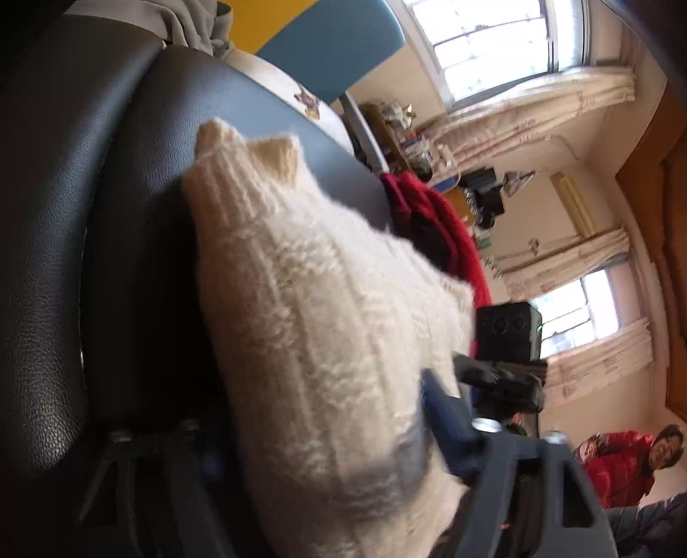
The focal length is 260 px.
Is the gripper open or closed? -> The gripper looks open, with its jaws spread apart.
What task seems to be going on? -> A cream knitted garment on a black leather seat is being handled, perhaps to fold or tidy it.
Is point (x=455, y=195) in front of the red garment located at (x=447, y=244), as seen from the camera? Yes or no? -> no
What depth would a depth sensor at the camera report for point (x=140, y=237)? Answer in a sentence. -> As far as I can tell, point (x=140, y=237) is 10.4 cm from the camera.
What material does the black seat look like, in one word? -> Leather
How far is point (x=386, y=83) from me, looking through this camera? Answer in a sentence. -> Seen from the camera, point (x=386, y=83) lies at a depth of 99.4 cm.
